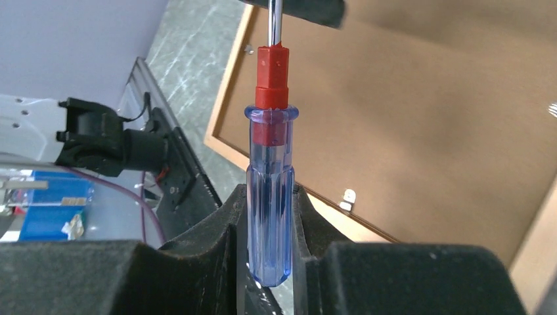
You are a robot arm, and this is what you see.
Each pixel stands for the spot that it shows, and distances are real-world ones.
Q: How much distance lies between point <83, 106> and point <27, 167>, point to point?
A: 9.4 cm
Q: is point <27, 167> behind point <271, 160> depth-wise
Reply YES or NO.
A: YES
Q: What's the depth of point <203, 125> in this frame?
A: 40.9 cm
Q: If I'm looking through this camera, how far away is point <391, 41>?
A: 21.7 cm
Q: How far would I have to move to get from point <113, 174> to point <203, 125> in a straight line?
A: 14.2 cm
